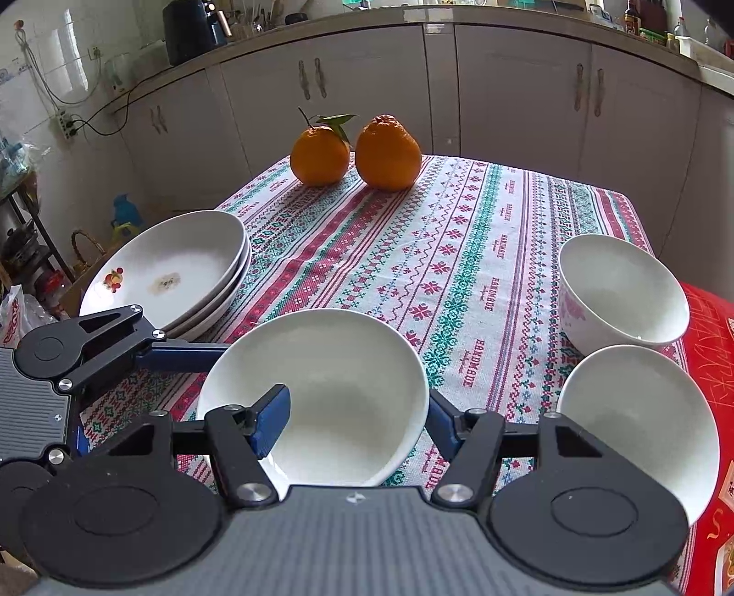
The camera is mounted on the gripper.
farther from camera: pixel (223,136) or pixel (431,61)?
pixel (223,136)
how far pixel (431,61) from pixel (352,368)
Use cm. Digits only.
95.1
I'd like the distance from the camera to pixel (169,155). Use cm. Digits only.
135.0
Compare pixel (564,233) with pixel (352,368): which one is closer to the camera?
pixel (352,368)
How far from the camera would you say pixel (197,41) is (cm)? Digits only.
89.5
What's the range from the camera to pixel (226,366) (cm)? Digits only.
16.4
